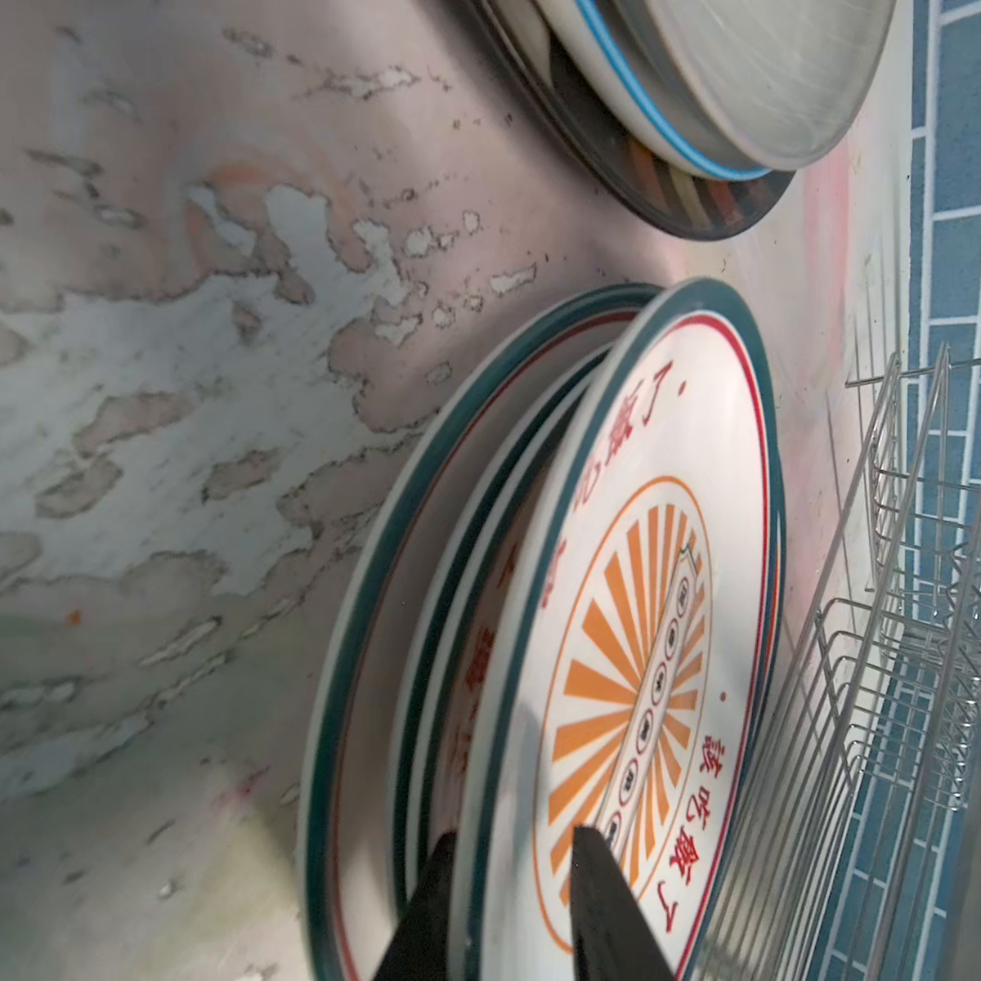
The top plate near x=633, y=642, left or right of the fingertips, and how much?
Right by 3.4 cm
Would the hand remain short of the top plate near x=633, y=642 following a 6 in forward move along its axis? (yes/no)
No
